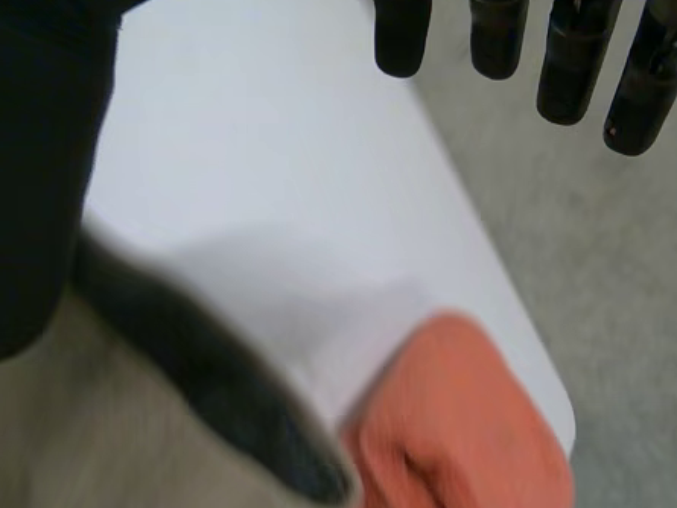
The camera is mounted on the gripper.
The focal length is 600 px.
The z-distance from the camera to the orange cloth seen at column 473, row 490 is 288 mm.
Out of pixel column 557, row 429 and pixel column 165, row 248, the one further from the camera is pixel column 557, row 429.
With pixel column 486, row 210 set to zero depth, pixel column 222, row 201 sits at -320 mm.
